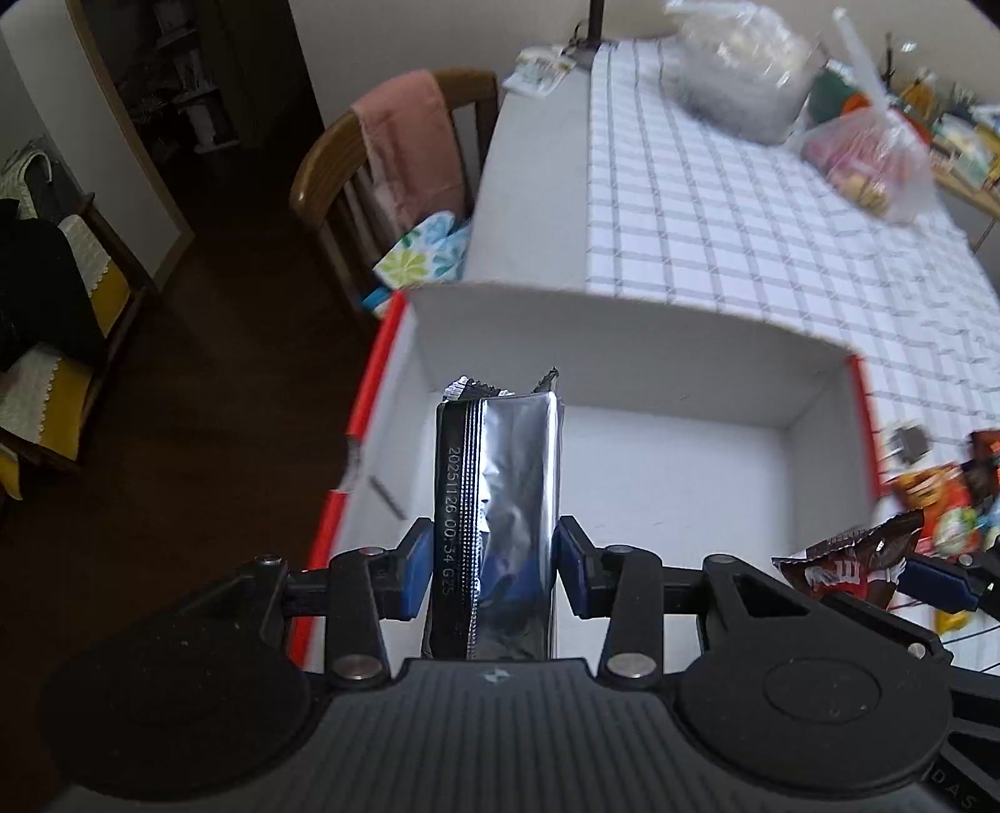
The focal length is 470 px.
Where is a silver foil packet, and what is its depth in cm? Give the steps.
Location: (498, 438)
Edge pixels: (435, 511), (557, 516)
Apparent size = sqrt((557 - 435)**2 + (516 - 511)**2) = 122 px
Physical size ~ 3.8 cm
Distance from the camera = focal length * physical size / apparent size = 470 * 3.8 / 122 = 14.6 cm
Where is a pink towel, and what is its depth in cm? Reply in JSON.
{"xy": [404, 117], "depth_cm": 57.6}
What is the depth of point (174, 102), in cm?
187.3
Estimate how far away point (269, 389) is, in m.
1.231
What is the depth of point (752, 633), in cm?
6.2
